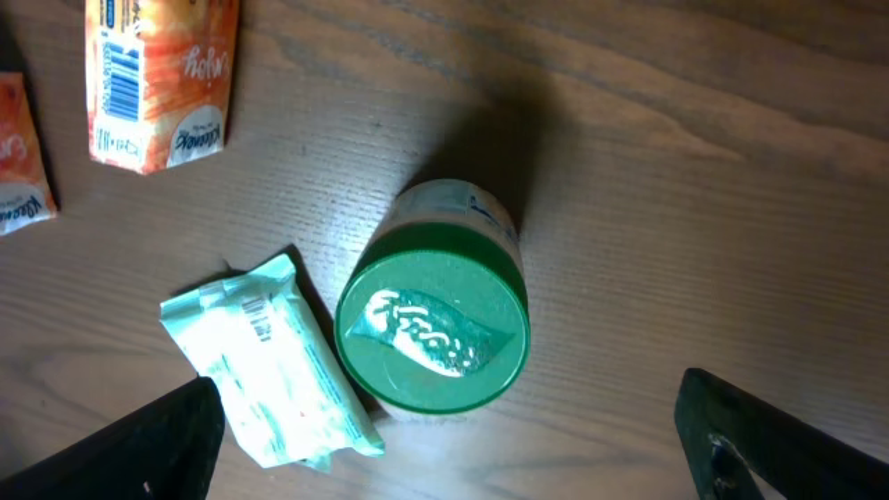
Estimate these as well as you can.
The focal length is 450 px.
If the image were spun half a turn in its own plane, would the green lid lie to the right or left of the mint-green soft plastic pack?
left
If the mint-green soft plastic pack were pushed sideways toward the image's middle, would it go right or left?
right
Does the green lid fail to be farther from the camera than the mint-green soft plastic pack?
yes
